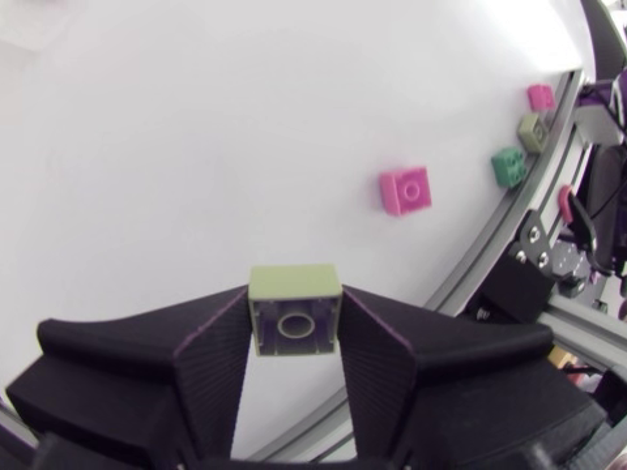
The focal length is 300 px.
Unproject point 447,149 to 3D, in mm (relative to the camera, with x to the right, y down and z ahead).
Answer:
(117, -72, 230)

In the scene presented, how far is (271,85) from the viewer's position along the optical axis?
0.603ft

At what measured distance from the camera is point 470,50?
8.68 inches

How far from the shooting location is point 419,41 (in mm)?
206

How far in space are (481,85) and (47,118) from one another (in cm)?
38.2

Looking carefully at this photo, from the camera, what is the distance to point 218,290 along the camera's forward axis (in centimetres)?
20.2

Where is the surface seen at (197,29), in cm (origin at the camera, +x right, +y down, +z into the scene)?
(-8.1, -14.5, 16.1)

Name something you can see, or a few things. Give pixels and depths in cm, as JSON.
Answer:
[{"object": "yellow-green brick", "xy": [295, 310], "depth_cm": 9.5}]

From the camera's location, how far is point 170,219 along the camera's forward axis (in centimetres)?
18.4

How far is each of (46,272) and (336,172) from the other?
0.244m

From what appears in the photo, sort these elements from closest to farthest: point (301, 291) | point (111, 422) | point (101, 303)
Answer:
point (111, 422) < point (301, 291) < point (101, 303)

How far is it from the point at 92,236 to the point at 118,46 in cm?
14.3

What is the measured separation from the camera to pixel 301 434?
0.774 ft

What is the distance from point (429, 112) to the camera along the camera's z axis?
0.220m

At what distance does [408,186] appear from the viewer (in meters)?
0.208

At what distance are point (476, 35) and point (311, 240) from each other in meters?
0.268

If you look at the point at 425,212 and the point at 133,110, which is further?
the point at 425,212

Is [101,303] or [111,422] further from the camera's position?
[101,303]
